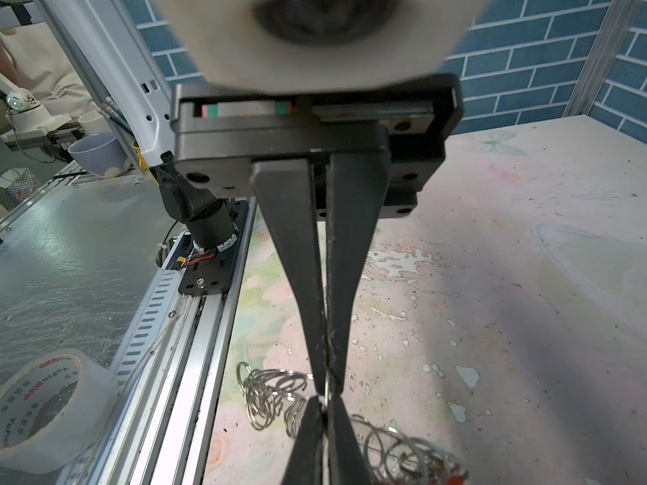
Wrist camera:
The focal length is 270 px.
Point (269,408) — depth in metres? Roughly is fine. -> 0.26
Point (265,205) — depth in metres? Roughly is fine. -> 0.09
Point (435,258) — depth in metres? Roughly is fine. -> 0.37
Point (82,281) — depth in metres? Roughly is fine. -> 0.42
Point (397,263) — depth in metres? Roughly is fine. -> 0.37
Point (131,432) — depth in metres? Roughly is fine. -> 0.26
